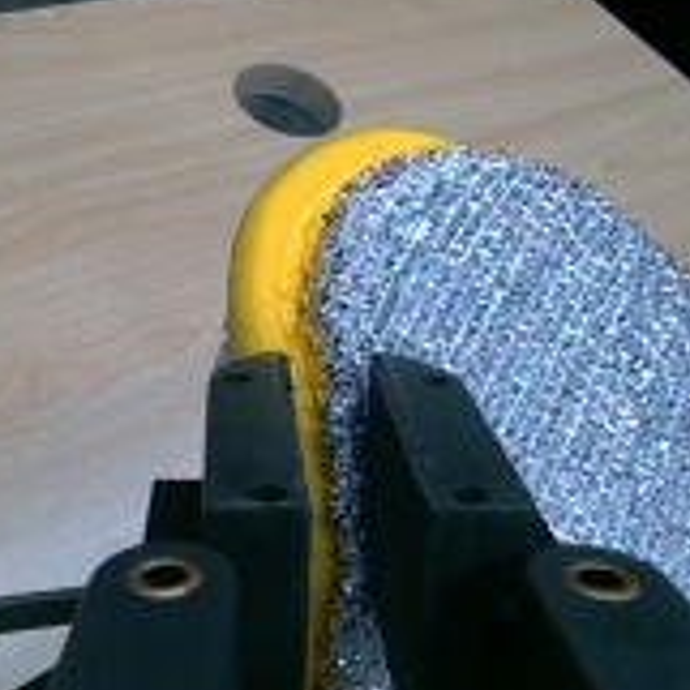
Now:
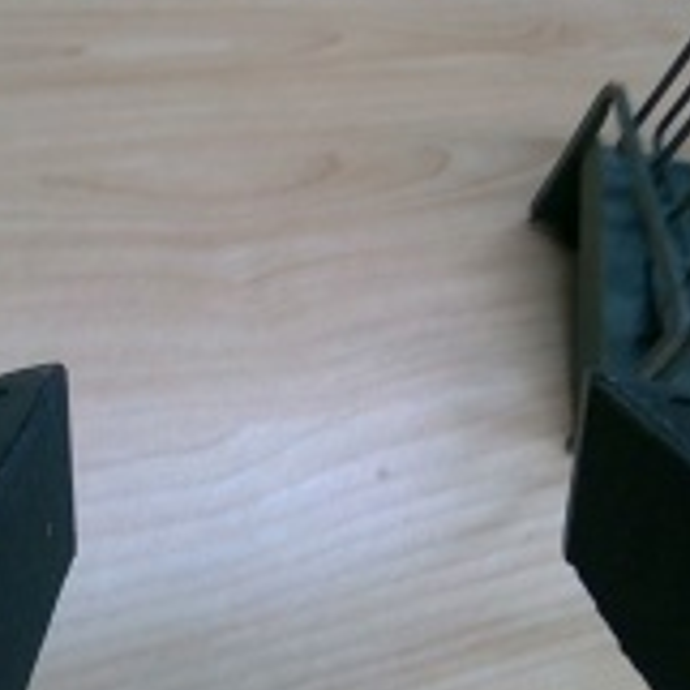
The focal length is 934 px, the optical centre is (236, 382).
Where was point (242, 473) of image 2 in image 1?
out of view
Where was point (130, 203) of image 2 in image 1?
out of view
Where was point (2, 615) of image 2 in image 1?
on the gripper
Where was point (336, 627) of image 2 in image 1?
out of view
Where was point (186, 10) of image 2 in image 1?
out of view
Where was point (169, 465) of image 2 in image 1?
out of view
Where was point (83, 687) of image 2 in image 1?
out of view
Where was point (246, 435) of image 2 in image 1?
out of view
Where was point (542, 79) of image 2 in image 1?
out of view
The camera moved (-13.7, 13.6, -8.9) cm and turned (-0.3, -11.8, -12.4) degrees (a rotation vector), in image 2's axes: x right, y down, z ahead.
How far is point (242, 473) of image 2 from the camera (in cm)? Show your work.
Match in image 1: out of view, so can't triangulate
Depth by eye ≈ 24.5 cm
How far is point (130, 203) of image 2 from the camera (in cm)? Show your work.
Match in image 1: out of view, so can't triangulate
Depth by eye ≈ 28.6 cm
